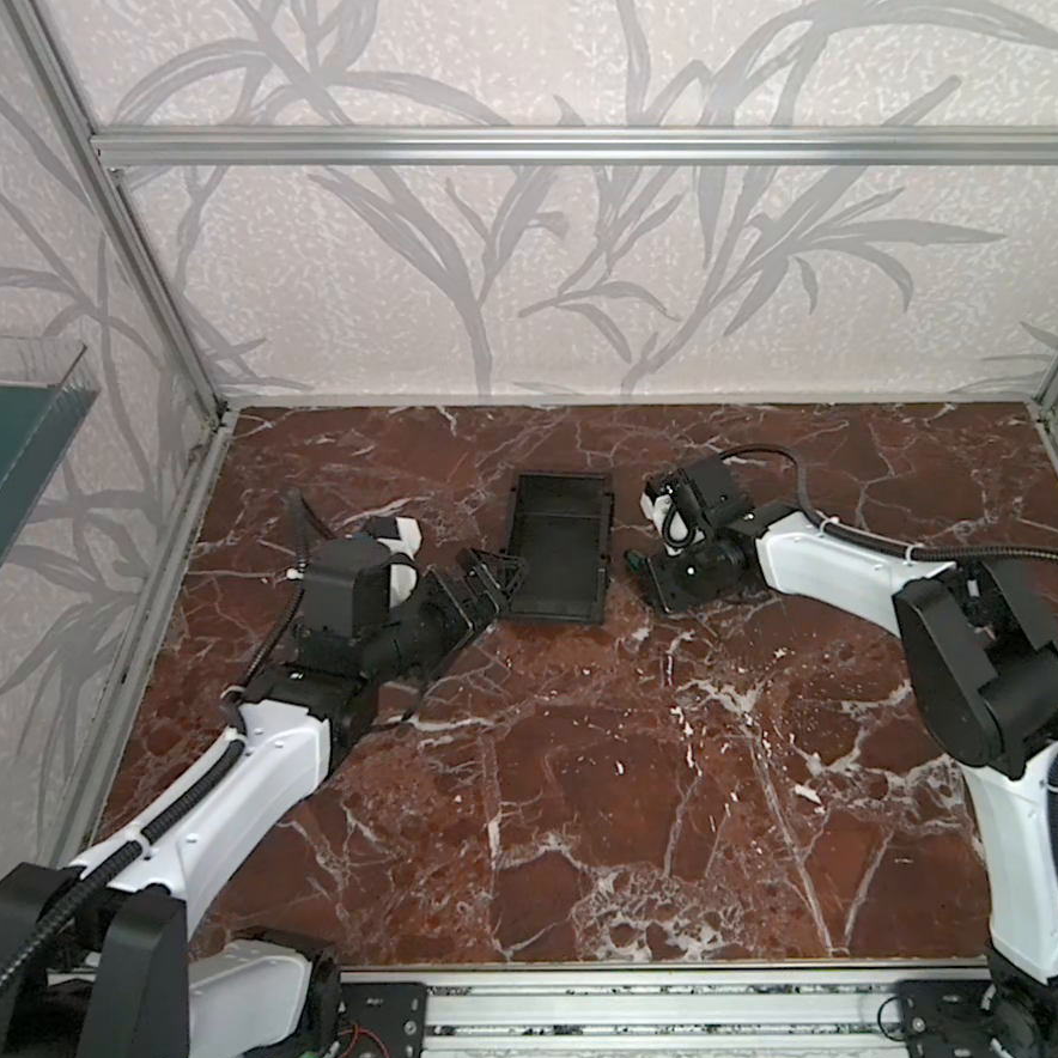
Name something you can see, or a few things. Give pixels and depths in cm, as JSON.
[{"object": "black rectangular plastic bin", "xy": [520, 582], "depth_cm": 80.4}]
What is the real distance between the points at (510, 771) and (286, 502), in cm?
47.0
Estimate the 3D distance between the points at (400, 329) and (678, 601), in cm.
54.5
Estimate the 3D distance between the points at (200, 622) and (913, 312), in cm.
97.6
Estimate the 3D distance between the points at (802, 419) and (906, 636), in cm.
67.0
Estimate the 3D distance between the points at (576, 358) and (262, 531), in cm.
47.0
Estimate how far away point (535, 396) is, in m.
1.270
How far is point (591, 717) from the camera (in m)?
0.940
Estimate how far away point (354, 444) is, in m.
1.190
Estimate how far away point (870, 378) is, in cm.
126.5
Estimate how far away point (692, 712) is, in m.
0.945
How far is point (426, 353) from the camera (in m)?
1.218
